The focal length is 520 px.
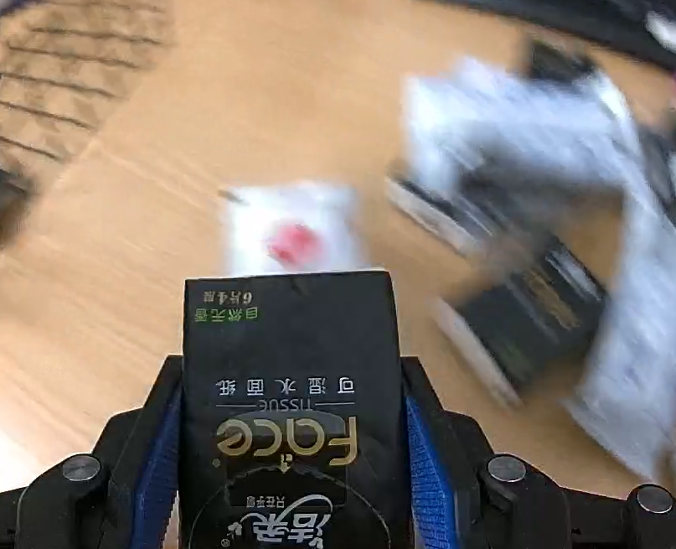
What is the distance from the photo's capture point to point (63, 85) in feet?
1.031

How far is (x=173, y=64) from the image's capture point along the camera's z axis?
0.314 m

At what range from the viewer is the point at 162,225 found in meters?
0.248

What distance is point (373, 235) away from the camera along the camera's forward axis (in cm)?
24.0

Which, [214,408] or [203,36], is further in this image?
[203,36]

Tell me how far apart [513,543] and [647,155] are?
0.245 metres

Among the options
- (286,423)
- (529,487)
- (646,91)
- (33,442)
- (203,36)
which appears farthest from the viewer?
(203,36)

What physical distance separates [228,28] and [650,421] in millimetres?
345

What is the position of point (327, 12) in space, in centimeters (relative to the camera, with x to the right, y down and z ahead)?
(-0.4, -18.5, 33.4)

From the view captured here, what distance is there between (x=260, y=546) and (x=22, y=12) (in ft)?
1.666

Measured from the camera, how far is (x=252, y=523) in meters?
0.094

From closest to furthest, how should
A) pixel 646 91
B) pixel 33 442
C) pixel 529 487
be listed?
1. pixel 529 487
2. pixel 33 442
3. pixel 646 91

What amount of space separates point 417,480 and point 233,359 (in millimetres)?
45

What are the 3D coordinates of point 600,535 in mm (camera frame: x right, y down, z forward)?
(44, 43, 70)

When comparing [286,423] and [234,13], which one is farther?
[234,13]

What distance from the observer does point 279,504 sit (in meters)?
0.095

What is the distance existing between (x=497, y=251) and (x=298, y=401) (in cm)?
13.0

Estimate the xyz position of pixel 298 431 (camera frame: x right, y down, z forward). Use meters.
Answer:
(-0.007, 0.032, 0.101)

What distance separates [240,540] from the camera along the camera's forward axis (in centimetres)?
9.3

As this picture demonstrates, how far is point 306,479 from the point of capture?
97 mm

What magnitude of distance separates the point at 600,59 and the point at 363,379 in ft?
1.025

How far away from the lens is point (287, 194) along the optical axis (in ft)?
0.822

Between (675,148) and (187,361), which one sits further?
(675,148)
